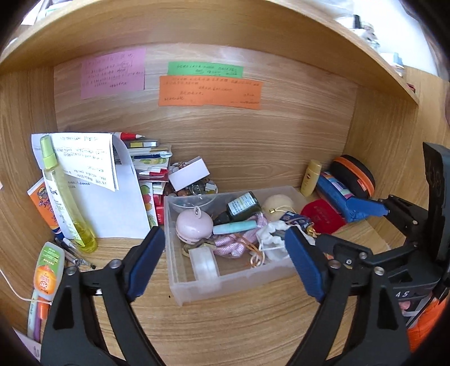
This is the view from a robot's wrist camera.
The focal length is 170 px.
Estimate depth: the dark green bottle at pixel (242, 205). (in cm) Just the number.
28.6
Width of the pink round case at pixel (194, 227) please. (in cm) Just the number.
6.2
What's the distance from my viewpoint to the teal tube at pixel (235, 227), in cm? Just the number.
27.4
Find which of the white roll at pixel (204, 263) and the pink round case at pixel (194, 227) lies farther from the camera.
pink round case
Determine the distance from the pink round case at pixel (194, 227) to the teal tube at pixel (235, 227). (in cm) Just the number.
6.6
